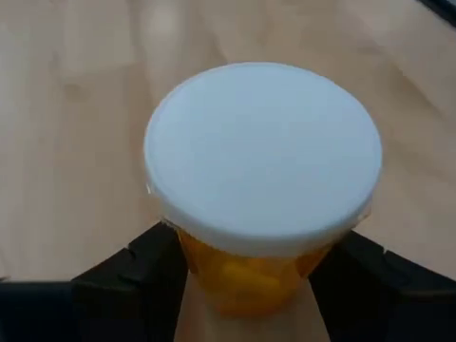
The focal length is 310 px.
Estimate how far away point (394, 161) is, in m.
0.14
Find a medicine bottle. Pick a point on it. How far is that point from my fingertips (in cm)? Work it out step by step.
Where the fingertips would meet: pixel (251, 227), depth: about 11.0 cm
Medicine bottle: pixel (260, 151), depth: about 6.2 cm
Ahead = object depth - fingertip depth = 6.2 - 11.0 = -4.8 cm
Right of the fingertips: about -0.2 cm
Down from the fingertips: about -2.4 cm
Straight-line distance = sqrt(ahead^2 + right^2 + down^2) = sqrt((-4.8)^2 + (-0.2)^2 + (-2.4)^2) = 5.4 cm
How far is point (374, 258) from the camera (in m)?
0.07
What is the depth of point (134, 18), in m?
0.22
